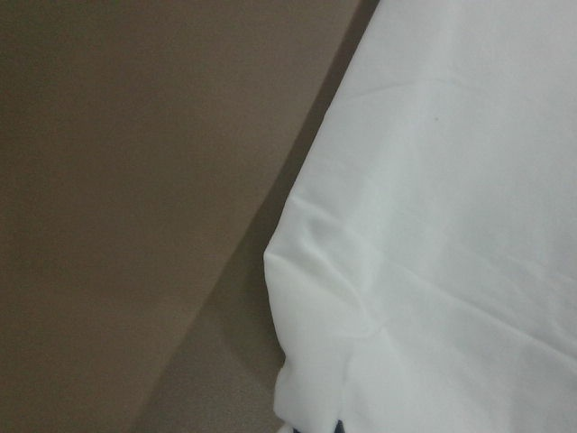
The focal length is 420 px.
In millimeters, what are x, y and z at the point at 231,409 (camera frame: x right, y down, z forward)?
(-28, 91, 200)

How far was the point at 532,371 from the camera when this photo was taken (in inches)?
9.45

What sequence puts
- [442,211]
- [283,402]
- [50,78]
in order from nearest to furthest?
[50,78], [283,402], [442,211]

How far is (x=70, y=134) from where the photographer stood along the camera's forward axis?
0.179 meters

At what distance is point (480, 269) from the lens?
0.229 m

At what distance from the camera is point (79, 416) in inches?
7.25

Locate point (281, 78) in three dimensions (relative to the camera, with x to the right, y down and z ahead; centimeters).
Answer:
(-0.3, -6.7, 20.0)

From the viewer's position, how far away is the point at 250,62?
196 mm

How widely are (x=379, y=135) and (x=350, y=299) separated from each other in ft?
0.270

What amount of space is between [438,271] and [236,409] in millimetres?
124

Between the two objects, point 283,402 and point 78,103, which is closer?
point 78,103

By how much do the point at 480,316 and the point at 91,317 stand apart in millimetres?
197

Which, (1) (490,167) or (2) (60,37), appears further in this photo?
(1) (490,167)

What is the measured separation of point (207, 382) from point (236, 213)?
8.1cm

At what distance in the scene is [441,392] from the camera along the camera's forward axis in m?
0.226

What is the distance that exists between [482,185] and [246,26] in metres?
0.147

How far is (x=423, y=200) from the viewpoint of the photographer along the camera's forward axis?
21.8 cm

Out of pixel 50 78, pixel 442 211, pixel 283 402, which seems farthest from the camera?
pixel 442 211

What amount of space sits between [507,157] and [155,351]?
0.207 metres

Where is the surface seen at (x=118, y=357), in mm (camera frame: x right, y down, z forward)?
(-76, 62, 187)

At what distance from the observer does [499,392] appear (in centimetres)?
23.5

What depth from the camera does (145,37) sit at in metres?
0.185

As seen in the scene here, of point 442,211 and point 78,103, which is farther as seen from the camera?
point 442,211
